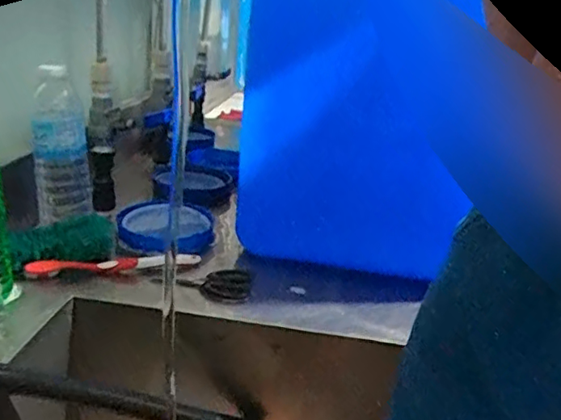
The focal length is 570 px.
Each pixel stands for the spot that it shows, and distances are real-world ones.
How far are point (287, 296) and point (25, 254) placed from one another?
278 mm

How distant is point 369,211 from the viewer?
66.3cm

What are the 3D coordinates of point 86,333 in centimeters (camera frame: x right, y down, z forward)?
(-19.5, 12.4, 57.8)

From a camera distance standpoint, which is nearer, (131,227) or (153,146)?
(131,227)

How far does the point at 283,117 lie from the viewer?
642 millimetres

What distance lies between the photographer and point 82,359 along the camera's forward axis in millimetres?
571

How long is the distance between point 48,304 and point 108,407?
12.7cm

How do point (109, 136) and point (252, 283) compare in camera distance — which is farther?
point (109, 136)

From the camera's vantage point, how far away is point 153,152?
3.064ft

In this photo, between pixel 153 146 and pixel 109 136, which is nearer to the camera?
pixel 109 136

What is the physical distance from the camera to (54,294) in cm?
58.3

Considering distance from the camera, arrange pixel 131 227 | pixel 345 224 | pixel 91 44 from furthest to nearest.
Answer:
pixel 91 44 > pixel 131 227 > pixel 345 224

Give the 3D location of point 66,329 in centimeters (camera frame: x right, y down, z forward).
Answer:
(-21.2, 11.8, 56.9)

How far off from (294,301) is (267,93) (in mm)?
232

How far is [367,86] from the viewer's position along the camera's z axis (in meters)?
0.634

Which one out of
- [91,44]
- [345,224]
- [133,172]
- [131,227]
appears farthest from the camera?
[91,44]

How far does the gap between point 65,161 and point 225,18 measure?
1.310 meters

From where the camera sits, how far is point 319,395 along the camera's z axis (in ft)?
2.670

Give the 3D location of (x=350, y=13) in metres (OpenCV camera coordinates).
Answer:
(0.076, -0.214, 0.624)

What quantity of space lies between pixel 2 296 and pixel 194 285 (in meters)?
0.189

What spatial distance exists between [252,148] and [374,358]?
0.372m

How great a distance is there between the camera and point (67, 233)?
66.1 cm

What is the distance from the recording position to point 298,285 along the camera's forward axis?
628mm
